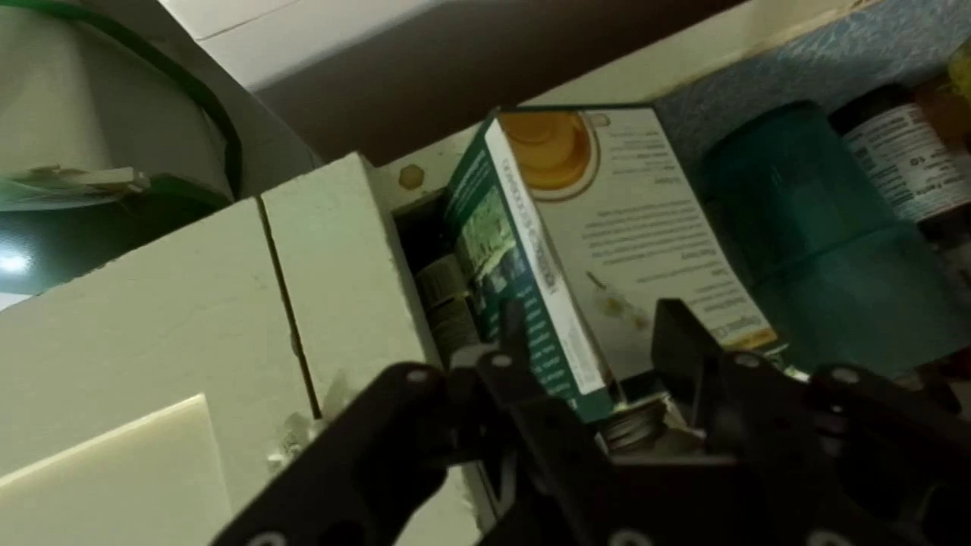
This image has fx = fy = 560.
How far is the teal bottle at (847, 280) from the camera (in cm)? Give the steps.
Actual span ~ 14.2 cm
Edges: (754, 119), (902, 375)
Span in pixels = sqrt((902 - 754)**2 + (375 - 119)**2) = 296 px
Depth = focal length * actual span / span in pixels = 560 * 14.2 / 296 = 26.9 cm
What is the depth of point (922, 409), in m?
0.107
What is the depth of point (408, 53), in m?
0.300
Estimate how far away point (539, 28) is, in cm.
32.0
